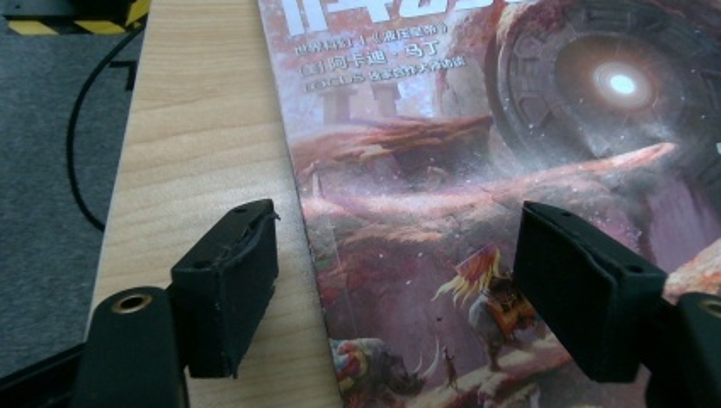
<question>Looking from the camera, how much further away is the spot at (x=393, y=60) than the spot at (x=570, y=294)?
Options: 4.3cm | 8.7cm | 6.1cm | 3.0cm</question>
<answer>6.1cm</answer>
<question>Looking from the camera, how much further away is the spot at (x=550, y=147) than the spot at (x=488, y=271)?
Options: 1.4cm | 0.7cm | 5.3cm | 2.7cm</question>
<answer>2.7cm</answer>
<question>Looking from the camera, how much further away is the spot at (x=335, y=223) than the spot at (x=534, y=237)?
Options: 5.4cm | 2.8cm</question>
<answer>2.8cm</answer>
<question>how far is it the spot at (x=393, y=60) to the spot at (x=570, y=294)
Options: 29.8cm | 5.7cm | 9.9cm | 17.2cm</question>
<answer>9.9cm</answer>
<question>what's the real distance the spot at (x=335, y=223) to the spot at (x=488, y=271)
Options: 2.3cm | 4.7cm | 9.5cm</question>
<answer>4.7cm</answer>
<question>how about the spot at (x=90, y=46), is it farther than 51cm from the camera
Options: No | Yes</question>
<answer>Yes</answer>
